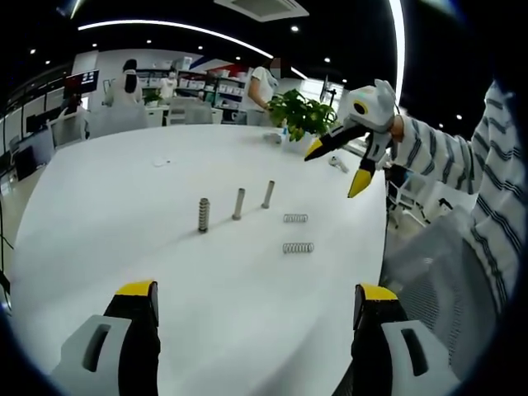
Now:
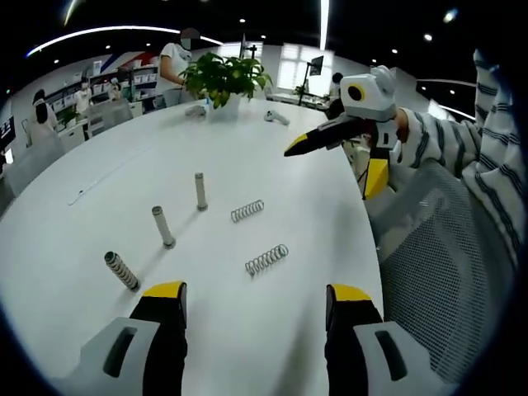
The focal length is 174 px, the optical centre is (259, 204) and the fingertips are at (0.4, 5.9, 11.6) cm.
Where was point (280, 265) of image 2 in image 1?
[305, 255]
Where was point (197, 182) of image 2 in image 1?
[269, 186]
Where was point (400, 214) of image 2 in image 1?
[409, 259]
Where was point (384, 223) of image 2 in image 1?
[394, 264]
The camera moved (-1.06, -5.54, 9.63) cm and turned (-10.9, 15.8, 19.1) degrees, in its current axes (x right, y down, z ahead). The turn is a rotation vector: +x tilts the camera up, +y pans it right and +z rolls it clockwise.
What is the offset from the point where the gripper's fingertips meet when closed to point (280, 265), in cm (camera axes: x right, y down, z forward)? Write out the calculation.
Match in image 1: (305, 255)
Lens distortion: small
Without the rotation = (305, 255) rotated by (10.9, -15.8, -19.1) degrees = (264, 211)
Disparity in y = 211 - 265 = -54 px
Pixels from centre = 211 - 204 = 7 px
Depth = (focal length × move down - pixels from centre × move ahead) / disparity = (174 × (-5.54) - 7 × 9.63) / (-54) = (-963.96 - 67.41) / (-54) = -1031.37 / (-54) = 19.1 cm
Right of the camera ≈ 2.4 cm
Down from the camera ≈ 7.1 cm
Offset = (right, down, depth) - fingertips = (2.4, 7.1, 19.1) - (0.4, 5.9, 11.6) = (2.0, 1.2, 7.5) cm
Between the fingers? no
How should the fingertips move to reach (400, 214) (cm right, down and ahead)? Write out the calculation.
Match in image 1: (409, 259)
Lens distortion: too large to triangulate
Depth ≈ 22.6 cm
Right of the camera ≈ 24.3 cm
Down from the camera ≈ 1.6 cm
Offset = (right, down, depth) - fingertips = (24.3, 1.6, 22.6) - (0.4, 5.9, 11.6) = (23.9, -4.3, 11.0) cm
Between the fingers? no
